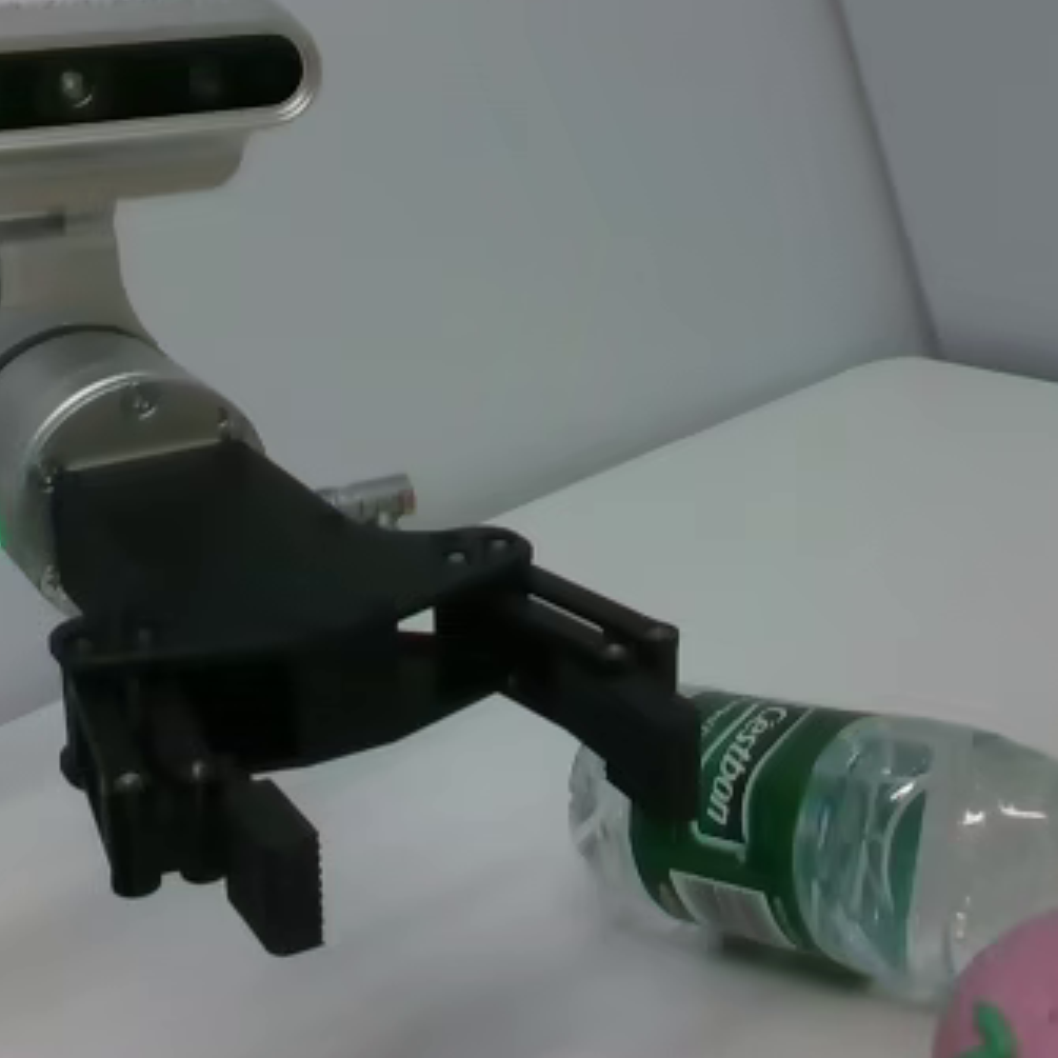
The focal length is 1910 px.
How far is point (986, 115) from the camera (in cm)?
83.8
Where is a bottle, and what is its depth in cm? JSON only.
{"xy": [866, 844], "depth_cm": 43.1}
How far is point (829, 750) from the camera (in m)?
0.45
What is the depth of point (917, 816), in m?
0.43
